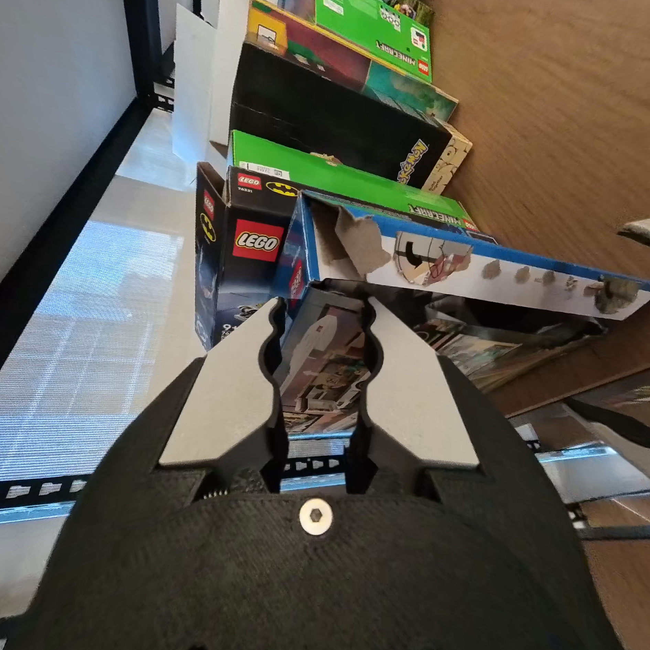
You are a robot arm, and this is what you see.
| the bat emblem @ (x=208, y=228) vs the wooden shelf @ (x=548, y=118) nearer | the bat emblem |
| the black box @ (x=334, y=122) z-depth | 291 millimetres |
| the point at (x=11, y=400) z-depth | 385 millimetres |
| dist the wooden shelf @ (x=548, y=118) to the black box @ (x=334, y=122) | 198 millimetres |
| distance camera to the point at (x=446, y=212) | 292 millimetres |
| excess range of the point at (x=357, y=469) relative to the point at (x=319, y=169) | 180 millimetres |
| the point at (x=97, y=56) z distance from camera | 668 millimetres |
